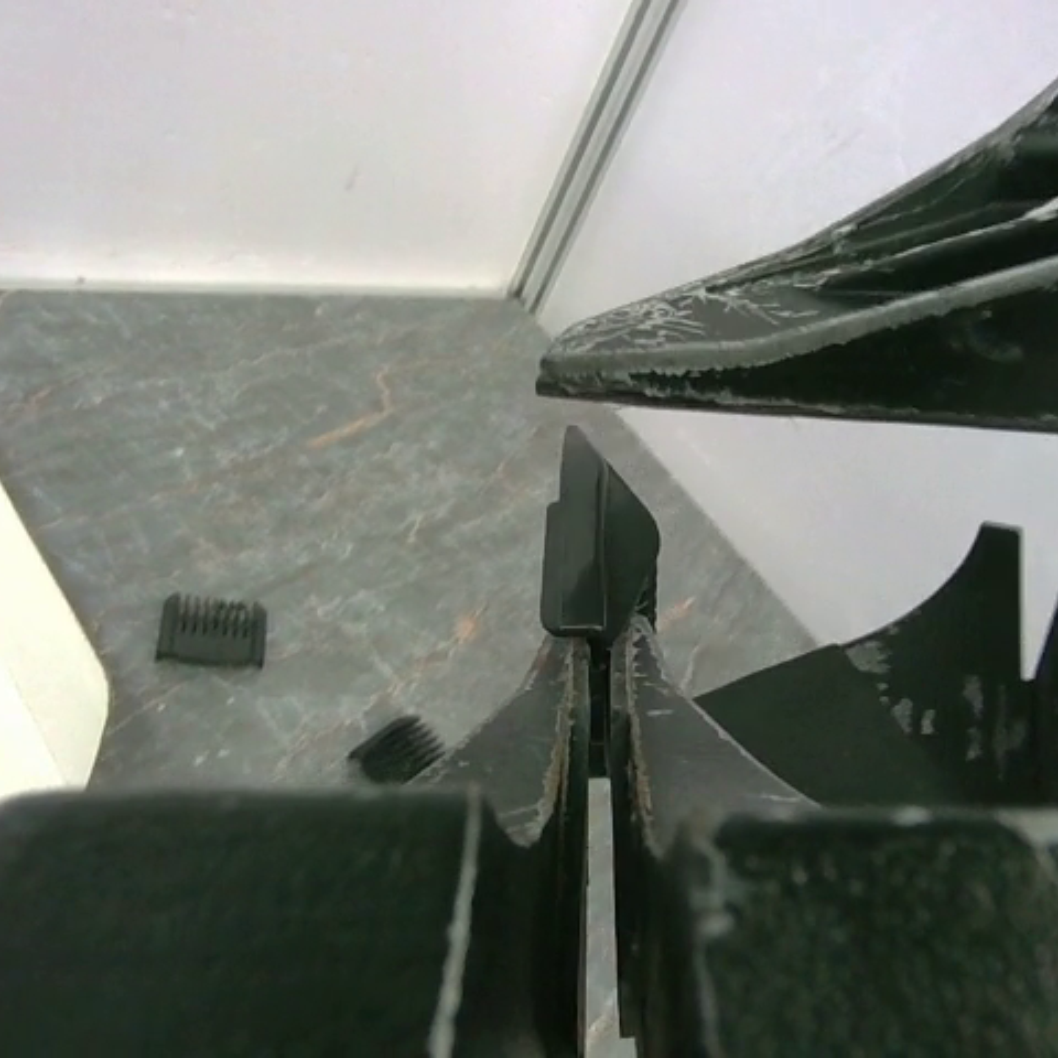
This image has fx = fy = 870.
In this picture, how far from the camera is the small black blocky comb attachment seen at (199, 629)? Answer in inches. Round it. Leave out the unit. 17
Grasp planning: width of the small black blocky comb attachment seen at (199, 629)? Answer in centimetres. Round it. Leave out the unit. 5
